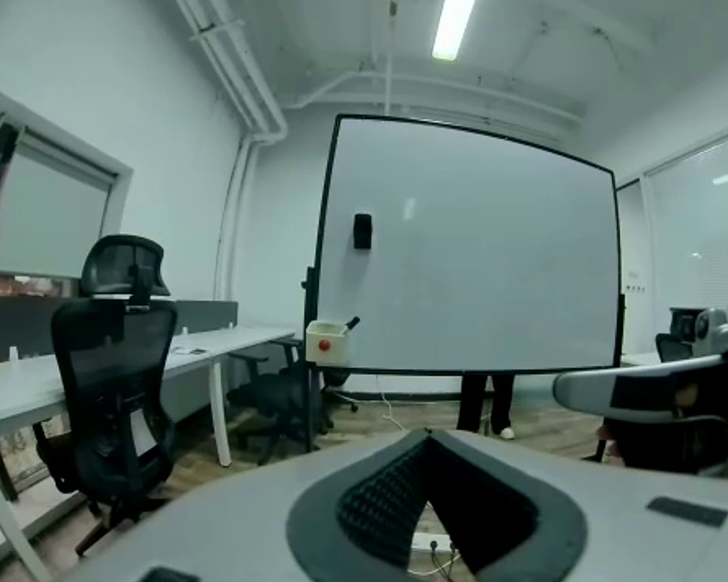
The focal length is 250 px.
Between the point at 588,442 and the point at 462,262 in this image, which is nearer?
the point at 462,262

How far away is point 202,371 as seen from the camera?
2.004 metres

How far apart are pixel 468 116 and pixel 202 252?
10.255 ft

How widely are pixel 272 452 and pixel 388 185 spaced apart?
1.724 meters

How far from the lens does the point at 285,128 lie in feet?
7.969

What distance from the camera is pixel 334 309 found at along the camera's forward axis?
786 millimetres

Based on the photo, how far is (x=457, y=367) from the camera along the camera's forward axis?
73.6cm

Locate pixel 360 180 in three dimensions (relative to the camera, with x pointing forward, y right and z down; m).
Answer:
(0.800, -0.020, -0.365)

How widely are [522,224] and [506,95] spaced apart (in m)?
2.553

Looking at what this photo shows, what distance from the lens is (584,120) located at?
1.870 meters

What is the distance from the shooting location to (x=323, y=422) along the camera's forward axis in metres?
1.905

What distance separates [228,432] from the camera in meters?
1.772

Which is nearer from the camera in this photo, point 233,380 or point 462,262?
point 462,262

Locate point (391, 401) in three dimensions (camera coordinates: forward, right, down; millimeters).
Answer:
(2536, 270, 1207)

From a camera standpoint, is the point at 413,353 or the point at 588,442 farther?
the point at 588,442

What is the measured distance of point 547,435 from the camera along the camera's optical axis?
1.509m

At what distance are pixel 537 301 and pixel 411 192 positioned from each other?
579mm
